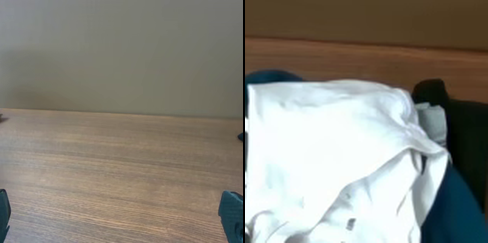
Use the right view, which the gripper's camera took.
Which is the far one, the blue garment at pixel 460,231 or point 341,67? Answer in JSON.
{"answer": "point 341,67"}
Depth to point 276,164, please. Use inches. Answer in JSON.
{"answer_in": 12}
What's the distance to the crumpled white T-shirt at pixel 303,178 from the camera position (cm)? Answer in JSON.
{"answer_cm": 30}
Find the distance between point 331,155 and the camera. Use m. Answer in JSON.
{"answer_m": 0.31}
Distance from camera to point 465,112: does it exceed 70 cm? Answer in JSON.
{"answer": false}
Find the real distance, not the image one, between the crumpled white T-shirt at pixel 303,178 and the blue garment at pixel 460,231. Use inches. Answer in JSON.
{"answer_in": 5}
